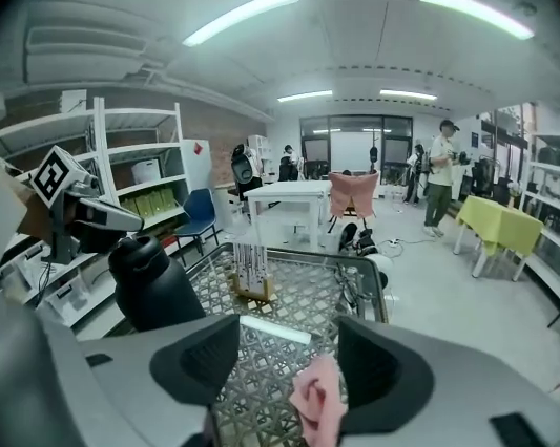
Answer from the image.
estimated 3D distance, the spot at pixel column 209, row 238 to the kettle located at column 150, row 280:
2.457 m.
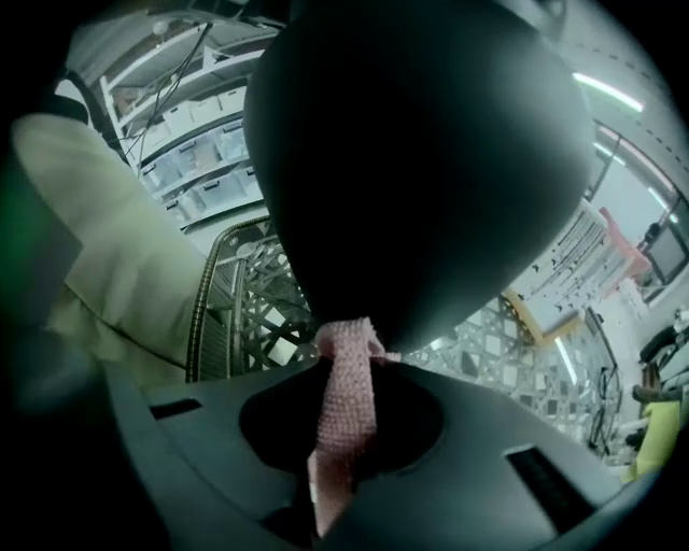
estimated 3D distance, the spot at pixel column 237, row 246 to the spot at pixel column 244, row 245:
0.014 m.
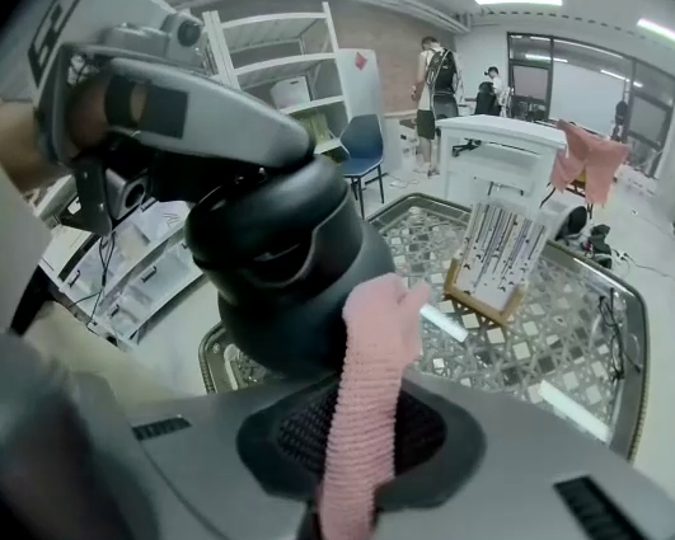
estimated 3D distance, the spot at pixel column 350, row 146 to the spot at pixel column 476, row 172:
1.238 m.
